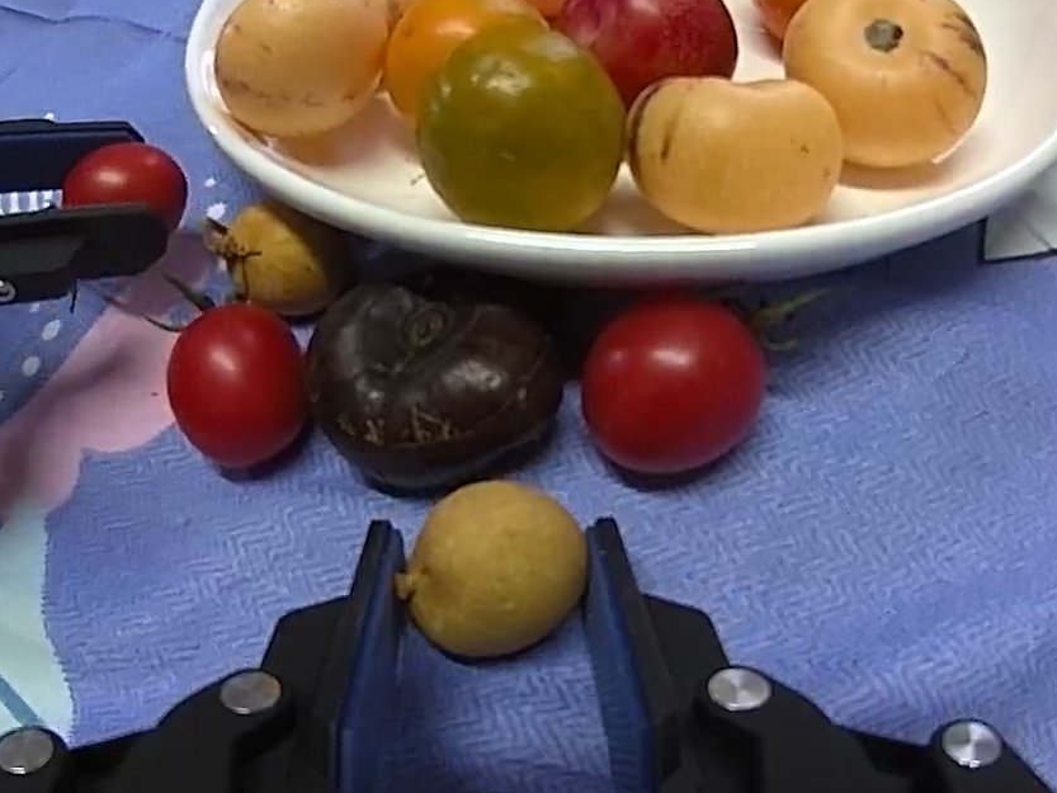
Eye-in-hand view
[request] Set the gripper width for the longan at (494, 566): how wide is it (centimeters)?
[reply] approx. 2.8 centimeters
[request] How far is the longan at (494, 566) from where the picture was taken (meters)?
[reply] approx. 0.107 meters
